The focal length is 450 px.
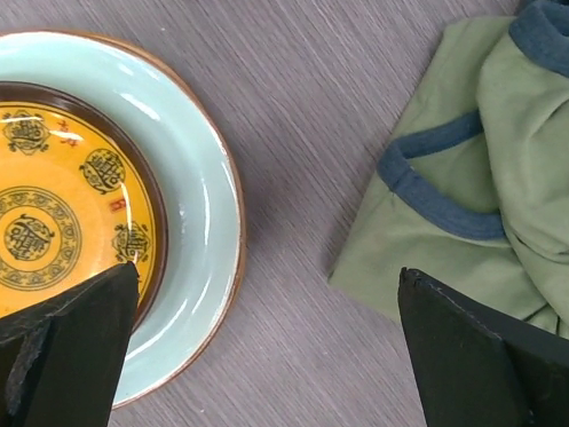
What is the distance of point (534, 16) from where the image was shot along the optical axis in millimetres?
229

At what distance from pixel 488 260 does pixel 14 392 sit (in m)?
0.254

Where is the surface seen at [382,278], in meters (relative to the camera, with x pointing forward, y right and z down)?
(0.251, 0.055, 0.037)

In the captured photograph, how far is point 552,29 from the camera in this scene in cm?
22.9

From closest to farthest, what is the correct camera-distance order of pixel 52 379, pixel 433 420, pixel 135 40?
1. pixel 52 379
2. pixel 433 420
3. pixel 135 40

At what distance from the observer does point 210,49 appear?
258 millimetres

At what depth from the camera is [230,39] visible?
259 mm

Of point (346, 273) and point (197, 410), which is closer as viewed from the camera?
point (346, 273)

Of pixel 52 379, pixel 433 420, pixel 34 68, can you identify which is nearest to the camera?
pixel 52 379

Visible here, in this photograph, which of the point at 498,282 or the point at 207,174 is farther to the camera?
the point at 498,282

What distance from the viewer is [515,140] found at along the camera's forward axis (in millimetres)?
235

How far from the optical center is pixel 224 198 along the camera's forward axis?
232mm

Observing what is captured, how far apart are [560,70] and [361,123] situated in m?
0.107

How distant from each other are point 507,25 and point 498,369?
9.29 inches

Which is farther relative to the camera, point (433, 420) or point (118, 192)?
point (118, 192)

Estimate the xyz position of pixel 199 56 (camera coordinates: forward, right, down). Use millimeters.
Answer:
(257, -49, -90)

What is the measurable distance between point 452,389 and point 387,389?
19.7cm

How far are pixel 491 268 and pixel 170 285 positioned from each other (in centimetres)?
18.7

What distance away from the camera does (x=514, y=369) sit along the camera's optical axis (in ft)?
0.257

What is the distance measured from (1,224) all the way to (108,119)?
0.080 m

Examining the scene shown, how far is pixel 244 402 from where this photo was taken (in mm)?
276

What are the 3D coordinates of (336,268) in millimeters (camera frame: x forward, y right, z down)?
(250, 28, 31)

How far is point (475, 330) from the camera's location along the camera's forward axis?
3.64 inches
